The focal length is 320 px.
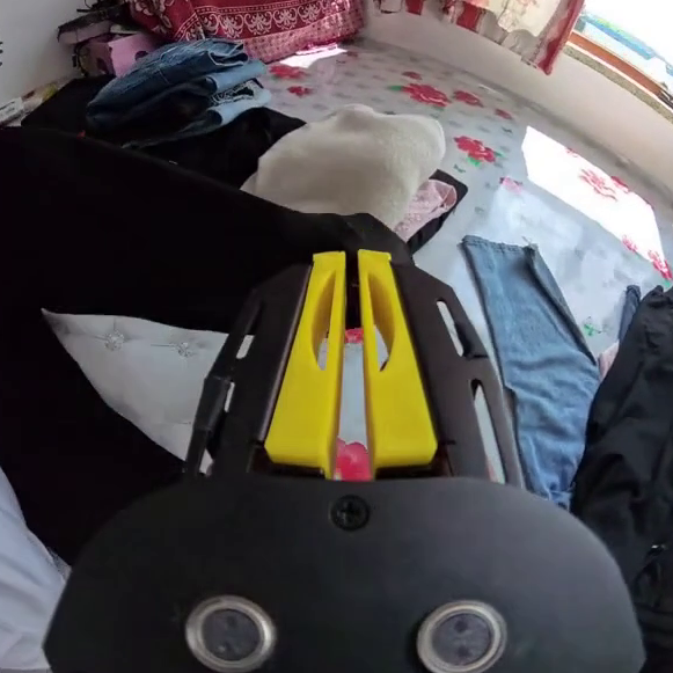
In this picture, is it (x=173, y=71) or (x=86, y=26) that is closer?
(x=173, y=71)

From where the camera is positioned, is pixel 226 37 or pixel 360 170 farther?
pixel 226 37

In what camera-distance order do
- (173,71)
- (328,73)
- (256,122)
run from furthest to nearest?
(328,73) > (256,122) > (173,71)

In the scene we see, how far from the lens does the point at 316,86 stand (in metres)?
0.862

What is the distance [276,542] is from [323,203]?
1.565ft

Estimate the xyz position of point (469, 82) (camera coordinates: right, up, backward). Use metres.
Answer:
(0.597, 1.070, -1.055)

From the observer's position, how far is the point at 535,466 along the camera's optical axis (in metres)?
0.422

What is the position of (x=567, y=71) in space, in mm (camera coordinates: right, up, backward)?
(972, 1020, -825)

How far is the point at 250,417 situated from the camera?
7.2cm

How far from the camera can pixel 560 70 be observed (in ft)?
2.751

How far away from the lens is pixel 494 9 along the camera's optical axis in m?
0.760

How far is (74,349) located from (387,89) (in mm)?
1185

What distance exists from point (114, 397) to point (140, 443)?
0.078 metres

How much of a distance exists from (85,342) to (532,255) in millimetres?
828

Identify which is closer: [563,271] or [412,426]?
[412,426]

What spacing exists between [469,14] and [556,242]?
107.5 centimetres

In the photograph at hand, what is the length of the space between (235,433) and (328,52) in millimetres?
1552

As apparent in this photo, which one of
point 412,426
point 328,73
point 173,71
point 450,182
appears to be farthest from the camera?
point 328,73

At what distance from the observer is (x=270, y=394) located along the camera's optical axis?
0.248 feet

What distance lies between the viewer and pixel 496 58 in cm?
94.3

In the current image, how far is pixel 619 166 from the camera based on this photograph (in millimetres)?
990

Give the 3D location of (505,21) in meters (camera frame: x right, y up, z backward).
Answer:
(0.698, 1.202, -0.775)

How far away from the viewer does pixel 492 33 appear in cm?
84.0
